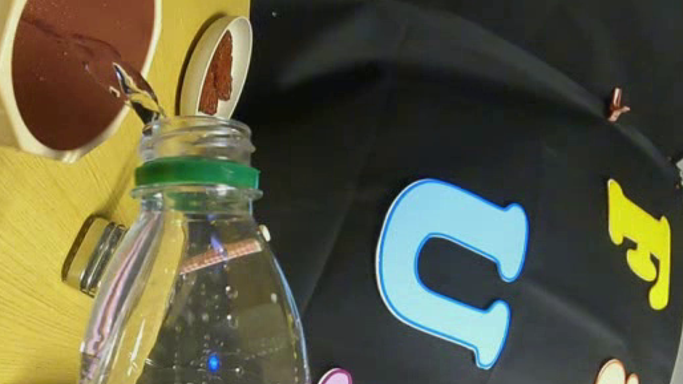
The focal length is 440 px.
### distance camera the surface at (93, 221)
35.6cm.

### Determine the distance from the surface at (100, 209) to the surface at (283, 53).
64.3cm.

### Determine the distance from the surface at (490, 274) to the surface at (93, 221).
66.1cm.

### Give me the depth of the surface at (100, 209).
37.2cm.

### I'm checking: the surface at (490, 274) further than 100cm from the camera?
No.

### distance camera the surface at (283, 53)
89.3cm.

### What's the range from the camera to the surface at (505, 366)?
69.8cm.

### From the camera, how far is the surface at (3, 186)?
21.9cm.

